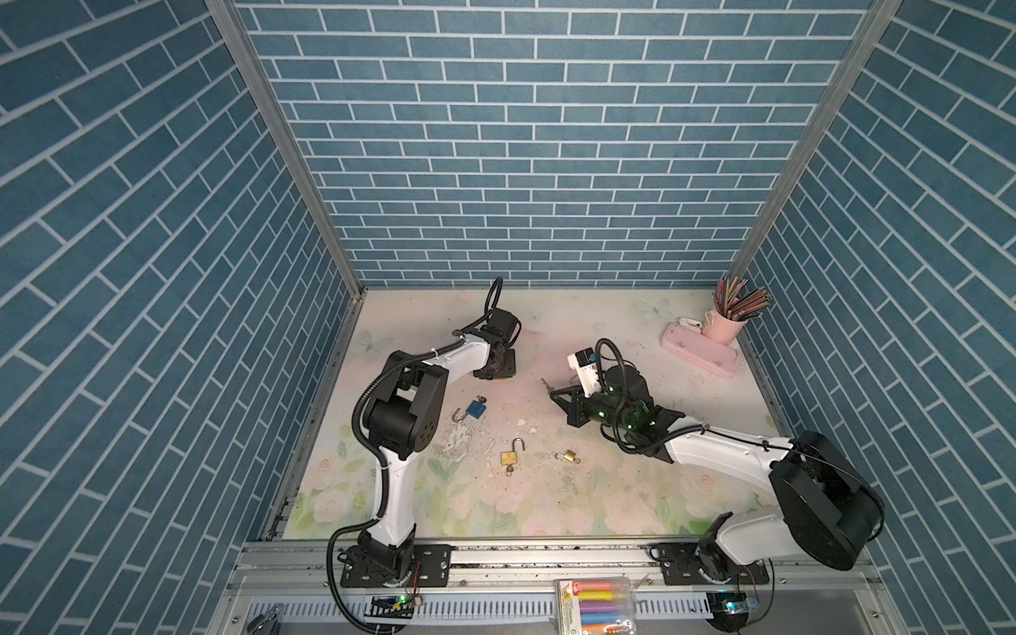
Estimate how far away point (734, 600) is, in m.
0.728
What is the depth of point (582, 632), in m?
0.671
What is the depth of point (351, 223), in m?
1.088
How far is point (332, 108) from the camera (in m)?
0.855
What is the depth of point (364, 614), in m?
0.709
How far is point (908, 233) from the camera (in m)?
0.679
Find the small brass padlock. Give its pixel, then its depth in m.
(570, 455), 0.892 m
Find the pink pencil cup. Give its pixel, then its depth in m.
(726, 332), 1.059 m
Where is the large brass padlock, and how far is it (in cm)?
(507, 457), 89.0 cm
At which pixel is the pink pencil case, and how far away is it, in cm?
(692, 345), 108.0 cm
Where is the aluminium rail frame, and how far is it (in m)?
(489, 589), 0.734 m
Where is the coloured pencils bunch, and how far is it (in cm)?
(732, 297), 105.2 cm
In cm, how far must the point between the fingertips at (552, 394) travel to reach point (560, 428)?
14.0
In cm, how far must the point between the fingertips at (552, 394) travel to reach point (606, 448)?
20.0
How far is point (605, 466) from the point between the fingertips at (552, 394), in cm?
21.3
